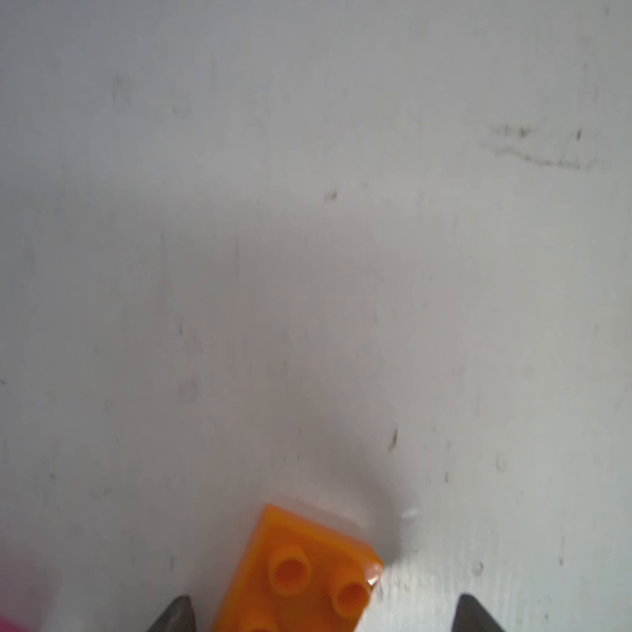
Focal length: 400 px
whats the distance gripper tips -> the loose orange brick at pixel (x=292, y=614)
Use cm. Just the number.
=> 0.6
